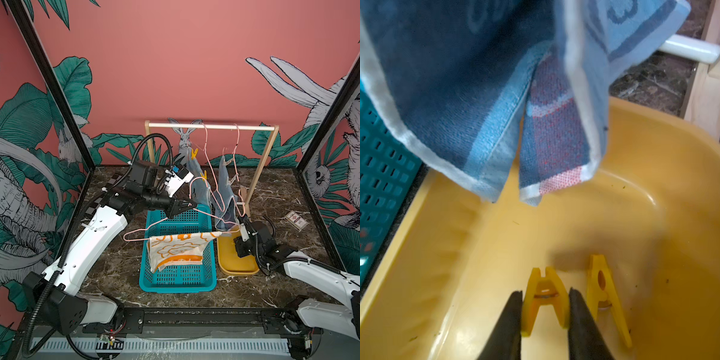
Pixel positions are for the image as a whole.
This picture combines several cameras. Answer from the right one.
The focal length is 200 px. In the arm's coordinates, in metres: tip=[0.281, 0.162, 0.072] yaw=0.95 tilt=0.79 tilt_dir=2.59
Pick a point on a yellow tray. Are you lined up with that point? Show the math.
Yellow tray: at (694, 218)
Where the gripper would land if it went straight down: (544, 300)
Gap right in the picture ≈ 0.090 m
Gap up in the picture ≈ 0.039 m
Picture right, in the arm's axes = (cos(yaw), sin(yaw)) = (cos(0.95), sin(0.95)) = (0.582, 0.813)
Picture up, in the arm's axes = (-sin(yaw), cos(yaw)) = (-0.813, 0.582)
Move = gap right · picture right + gap up · picture up = 0.090 · (0.582, 0.813) + 0.039 · (-0.813, 0.582) = (0.021, 0.096) m
New position = tip + move = (0.281, 0.162) + (0.021, 0.096) = (0.302, 0.258) m
Length of the move = √(0.021² + 0.096²) = 0.098 m
Lined up (within 0.02 m)? 0.098 ≥ 0.02, so no
